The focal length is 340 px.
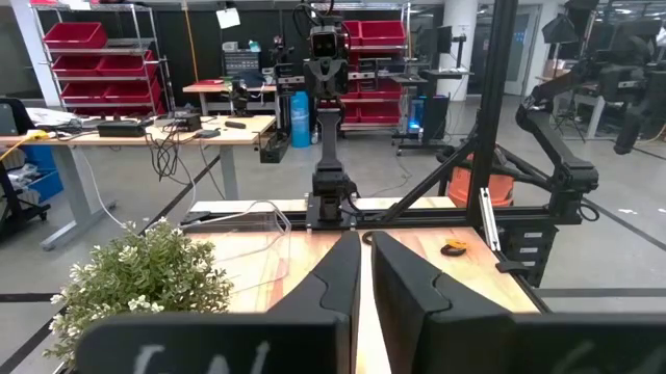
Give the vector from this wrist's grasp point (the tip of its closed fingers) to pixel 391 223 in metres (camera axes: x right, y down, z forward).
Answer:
(0.131, 0.066, 0.743)

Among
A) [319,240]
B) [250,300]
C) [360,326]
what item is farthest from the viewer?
[319,240]

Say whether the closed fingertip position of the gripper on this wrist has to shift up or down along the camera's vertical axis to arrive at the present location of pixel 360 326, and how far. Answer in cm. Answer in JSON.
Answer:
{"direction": "down", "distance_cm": 20.6}

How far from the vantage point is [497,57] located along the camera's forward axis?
0.70m

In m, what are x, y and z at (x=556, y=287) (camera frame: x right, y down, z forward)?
(1.264, 0.557, 1.915)

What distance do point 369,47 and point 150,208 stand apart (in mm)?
3200

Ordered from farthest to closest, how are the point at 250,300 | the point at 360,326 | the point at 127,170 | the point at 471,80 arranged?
1. the point at 471,80
2. the point at 127,170
3. the point at 250,300
4. the point at 360,326

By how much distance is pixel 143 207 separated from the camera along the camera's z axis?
2.84 metres

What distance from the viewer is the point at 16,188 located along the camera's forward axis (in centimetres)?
257.6

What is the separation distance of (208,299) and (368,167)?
10.760ft

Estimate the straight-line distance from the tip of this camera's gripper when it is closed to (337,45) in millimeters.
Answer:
554

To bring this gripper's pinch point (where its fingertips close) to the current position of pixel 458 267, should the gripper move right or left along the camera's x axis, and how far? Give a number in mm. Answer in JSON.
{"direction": "right", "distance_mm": 245}

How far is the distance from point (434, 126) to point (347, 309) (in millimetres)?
4243

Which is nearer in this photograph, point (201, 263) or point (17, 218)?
point (201, 263)

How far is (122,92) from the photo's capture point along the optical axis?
14.788 feet

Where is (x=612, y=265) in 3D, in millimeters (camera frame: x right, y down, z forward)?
(1748, 476, 2106)

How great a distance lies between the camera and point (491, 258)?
0.73 m

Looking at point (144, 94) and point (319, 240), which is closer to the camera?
point (319, 240)

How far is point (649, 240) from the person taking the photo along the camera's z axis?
236.9 cm

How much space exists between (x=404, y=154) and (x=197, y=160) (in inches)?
94.59

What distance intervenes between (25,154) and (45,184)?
0.32 m

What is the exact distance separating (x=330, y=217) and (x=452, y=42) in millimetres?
3571

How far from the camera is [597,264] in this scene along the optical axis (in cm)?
210.8

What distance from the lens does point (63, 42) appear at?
410.2cm

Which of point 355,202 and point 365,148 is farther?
point 365,148

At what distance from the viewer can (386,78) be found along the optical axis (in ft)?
14.18

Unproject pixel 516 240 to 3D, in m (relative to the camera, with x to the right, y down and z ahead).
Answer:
(0.463, 0.129, 0.859)
